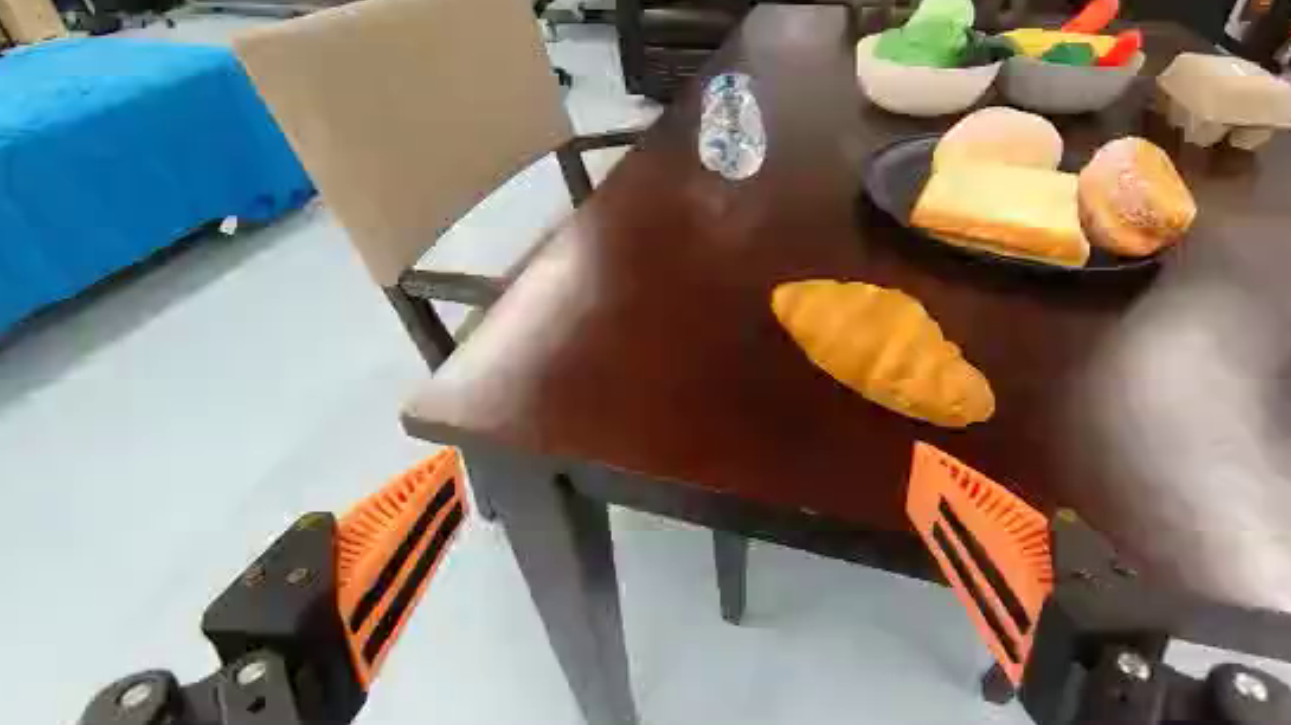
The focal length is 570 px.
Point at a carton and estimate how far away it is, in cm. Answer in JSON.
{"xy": [1225, 98], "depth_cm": 56.5}
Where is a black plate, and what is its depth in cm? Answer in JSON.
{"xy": [894, 181], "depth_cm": 52.3}
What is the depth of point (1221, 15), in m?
2.501
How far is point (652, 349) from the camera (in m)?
0.356
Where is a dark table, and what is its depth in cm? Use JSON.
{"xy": [640, 363], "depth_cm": 34.6}
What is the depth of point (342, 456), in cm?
121.4
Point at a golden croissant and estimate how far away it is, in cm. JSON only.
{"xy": [884, 351], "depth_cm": 30.3}
